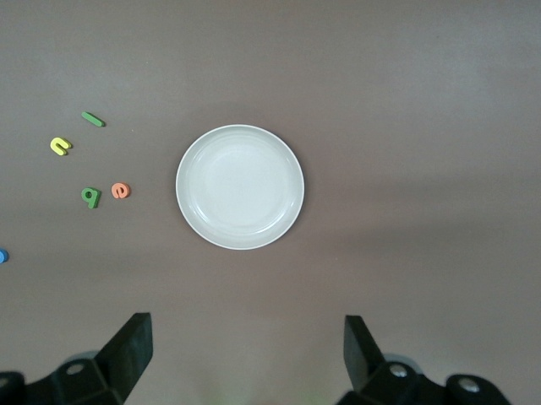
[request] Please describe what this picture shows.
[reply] The picture shows an empty white plate on a plain grey-brown surface, with several small colourful letter-shaped pieces to its left and two black gripper fingers at the bottom edge.
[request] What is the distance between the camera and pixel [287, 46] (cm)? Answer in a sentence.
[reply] Along the camera's viewing axis, pixel [287, 46] is 47.9cm out.
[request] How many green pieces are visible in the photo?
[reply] There are two green pieces visible.
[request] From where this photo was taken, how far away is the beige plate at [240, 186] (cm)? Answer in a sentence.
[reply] The camera's distance to the beige plate at [240, 186] comes out to 52.5cm.
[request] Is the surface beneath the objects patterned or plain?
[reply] The surface is plain, with no printed pattern.
